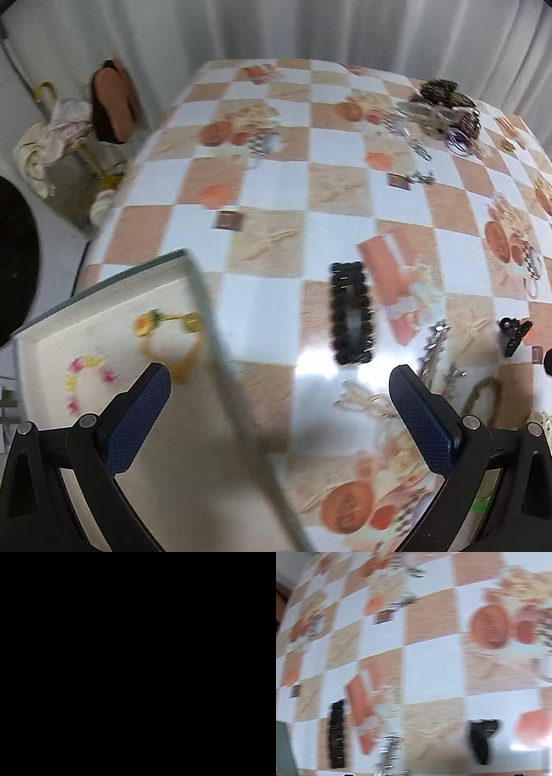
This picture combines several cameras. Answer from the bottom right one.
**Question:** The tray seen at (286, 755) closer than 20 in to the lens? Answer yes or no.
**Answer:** yes

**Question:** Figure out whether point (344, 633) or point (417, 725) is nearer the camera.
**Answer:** point (417, 725)

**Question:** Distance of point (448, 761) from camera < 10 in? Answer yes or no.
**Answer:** yes

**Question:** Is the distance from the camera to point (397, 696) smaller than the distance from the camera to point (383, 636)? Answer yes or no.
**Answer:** yes

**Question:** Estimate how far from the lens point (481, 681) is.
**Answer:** 7.5 in

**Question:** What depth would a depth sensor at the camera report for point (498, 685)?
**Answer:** 7.2 in

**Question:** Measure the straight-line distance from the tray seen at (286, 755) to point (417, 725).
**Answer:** 8.2 in

